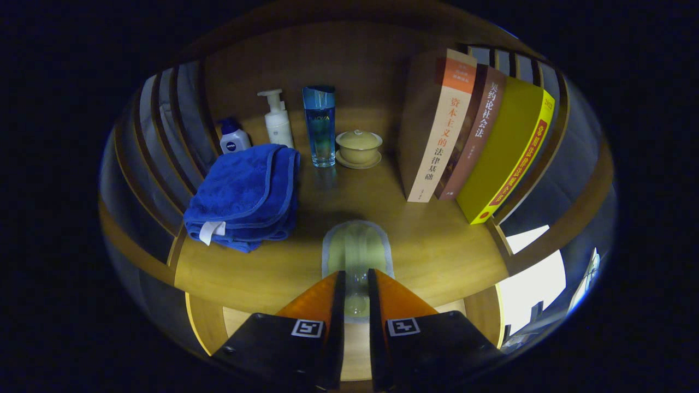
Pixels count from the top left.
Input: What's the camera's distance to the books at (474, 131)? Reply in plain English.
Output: Roughly 18.2 centimeters from the viewpoint.
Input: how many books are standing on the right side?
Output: three books
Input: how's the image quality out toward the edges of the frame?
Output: It's heavily fisheye-distorted and fades to near black around the edges.
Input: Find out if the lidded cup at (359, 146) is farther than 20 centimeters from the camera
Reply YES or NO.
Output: YES
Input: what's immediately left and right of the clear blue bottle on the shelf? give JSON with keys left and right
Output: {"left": "white pump bottle", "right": "lidded cup on a saucer"}
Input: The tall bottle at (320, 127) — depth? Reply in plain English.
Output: The camera is 27.9 centimeters from the tall bottle at (320, 127).
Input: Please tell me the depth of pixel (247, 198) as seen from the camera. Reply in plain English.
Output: The depth is 19.9 centimeters.
